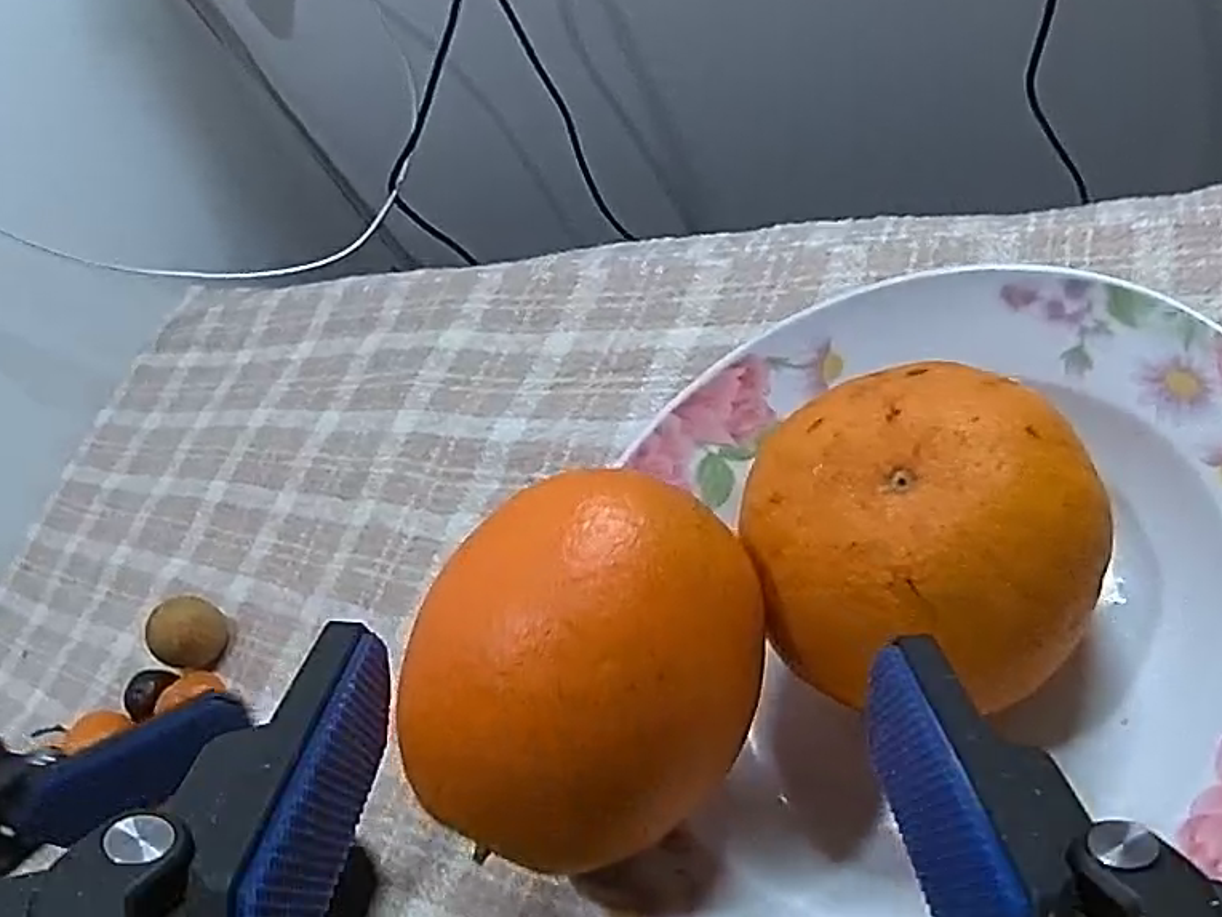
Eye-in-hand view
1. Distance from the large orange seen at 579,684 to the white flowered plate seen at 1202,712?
Around 118mm
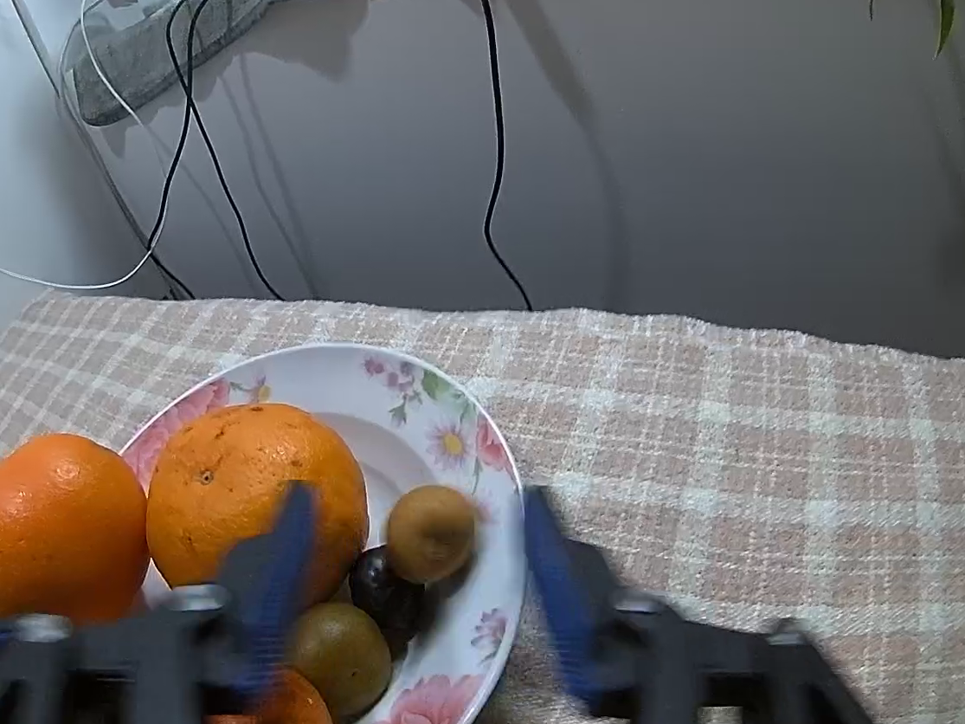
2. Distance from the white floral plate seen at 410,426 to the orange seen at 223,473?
Around 69mm
